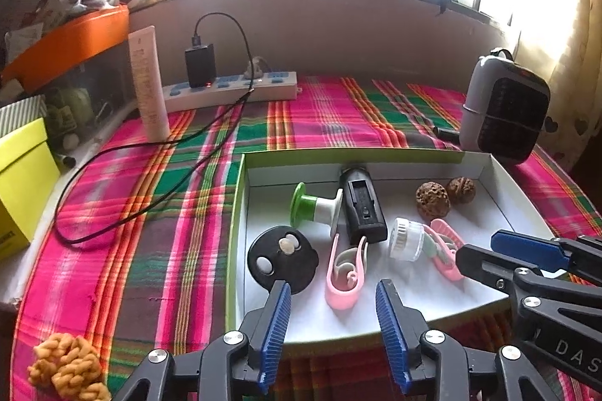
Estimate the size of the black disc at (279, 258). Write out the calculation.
Physical span: about 4.0 cm
Opposite edges: (260, 234), (304, 288)
Apparent span = sqrt((304 - 260)^2 + (288 - 234)^2) = 70 px
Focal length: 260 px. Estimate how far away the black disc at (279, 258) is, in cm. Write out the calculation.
Distance from the camera = focal length * physical span / apparent span = 260 * 4.0 / 70 = 14.9 cm
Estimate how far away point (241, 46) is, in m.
0.406
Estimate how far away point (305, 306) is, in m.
0.148
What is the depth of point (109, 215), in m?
0.179
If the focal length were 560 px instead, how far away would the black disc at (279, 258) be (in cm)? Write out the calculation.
Distance from the camera = focal length * physical span / apparent span = 560 * 4.0 / 70 = 32.0 cm
